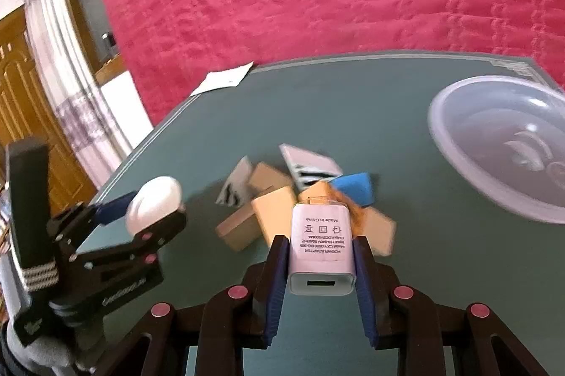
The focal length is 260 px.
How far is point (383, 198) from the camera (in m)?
0.215
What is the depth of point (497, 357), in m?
0.045
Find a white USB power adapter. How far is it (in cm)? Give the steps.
Location: (321, 242)
Edge pixels: (290, 246), (352, 248)
Size in pixels = sqrt((352 - 290)**2 + (248 - 246)**2) = 62 px
Actual size ~ 2.7 cm
Distance = focal length * actual size / size in pixels = 260 * 2.7 / 62 = 11.3 cm
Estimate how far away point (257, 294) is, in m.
0.076
